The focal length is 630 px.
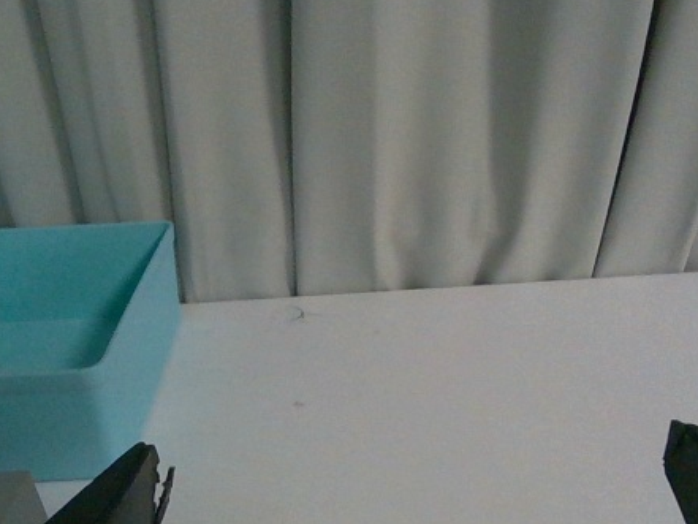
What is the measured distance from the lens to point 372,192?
0.620 metres

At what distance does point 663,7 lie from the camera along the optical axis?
1.853 feet

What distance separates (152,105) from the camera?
1.862 ft

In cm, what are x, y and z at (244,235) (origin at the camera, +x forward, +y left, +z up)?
(64.0, 10.6, 2.7)

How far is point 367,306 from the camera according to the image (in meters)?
0.661

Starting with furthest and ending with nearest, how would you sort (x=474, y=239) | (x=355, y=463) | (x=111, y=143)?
(x=474, y=239)
(x=111, y=143)
(x=355, y=463)

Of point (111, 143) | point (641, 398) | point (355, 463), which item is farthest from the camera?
point (111, 143)

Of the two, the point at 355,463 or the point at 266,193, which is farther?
the point at 266,193

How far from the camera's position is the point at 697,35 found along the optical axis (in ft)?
1.868

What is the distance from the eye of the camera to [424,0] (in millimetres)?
555

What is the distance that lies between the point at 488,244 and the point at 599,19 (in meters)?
0.239

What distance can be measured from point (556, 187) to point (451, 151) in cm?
11.6

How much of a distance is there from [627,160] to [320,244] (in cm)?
31.8

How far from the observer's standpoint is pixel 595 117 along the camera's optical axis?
60.4 cm

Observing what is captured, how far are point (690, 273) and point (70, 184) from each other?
2.172ft

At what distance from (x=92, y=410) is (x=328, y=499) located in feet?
0.564

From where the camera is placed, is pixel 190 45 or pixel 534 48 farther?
pixel 534 48

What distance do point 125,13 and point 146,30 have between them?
22mm

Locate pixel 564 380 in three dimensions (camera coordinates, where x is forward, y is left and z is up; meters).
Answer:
(0.544, -0.187, -0.103)

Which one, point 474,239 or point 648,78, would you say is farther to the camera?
point 474,239

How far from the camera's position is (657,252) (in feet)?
2.288

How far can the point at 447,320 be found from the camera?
633 millimetres

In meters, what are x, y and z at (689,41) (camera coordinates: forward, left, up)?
(0.572, -0.300, 0.193)
